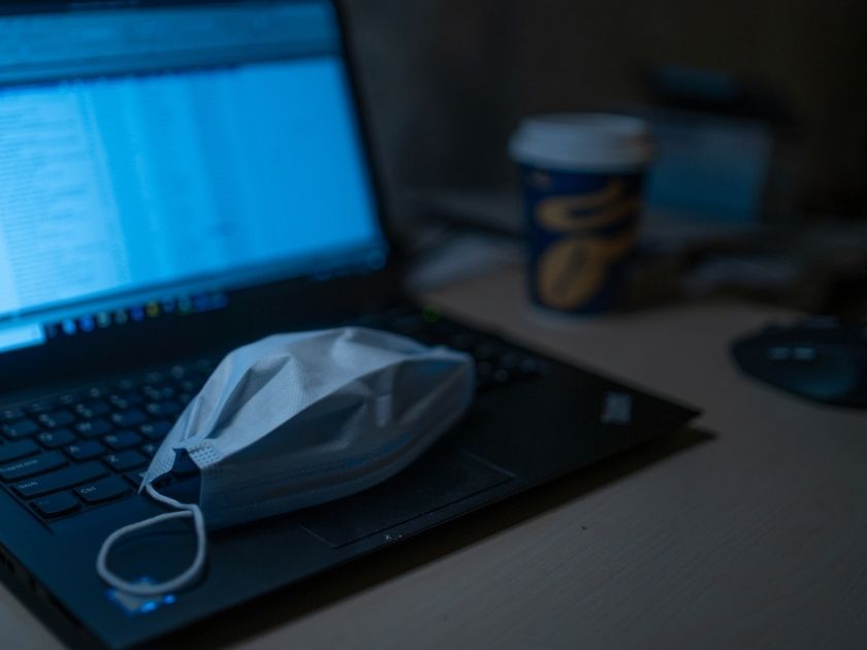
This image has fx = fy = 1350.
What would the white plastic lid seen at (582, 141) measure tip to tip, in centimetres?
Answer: 8.6
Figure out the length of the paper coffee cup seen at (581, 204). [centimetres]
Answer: 12.5
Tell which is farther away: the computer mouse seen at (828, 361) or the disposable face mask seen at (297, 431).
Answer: computer mouse
